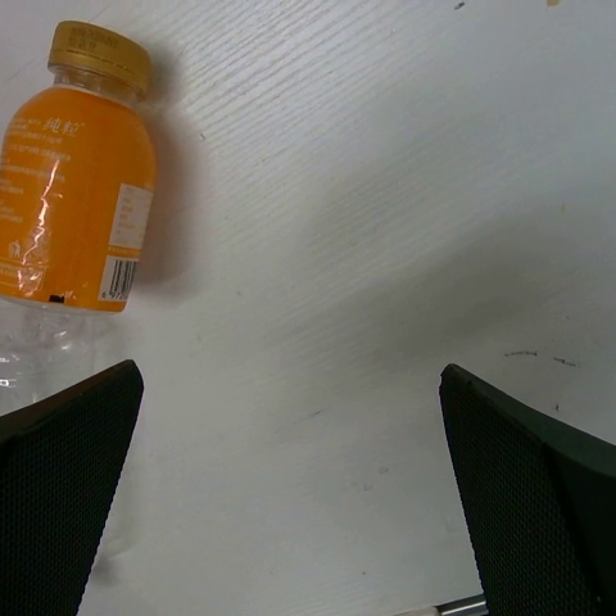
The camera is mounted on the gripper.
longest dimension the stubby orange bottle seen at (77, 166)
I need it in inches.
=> 4.5 inches
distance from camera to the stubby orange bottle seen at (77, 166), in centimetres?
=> 19.8 centimetres
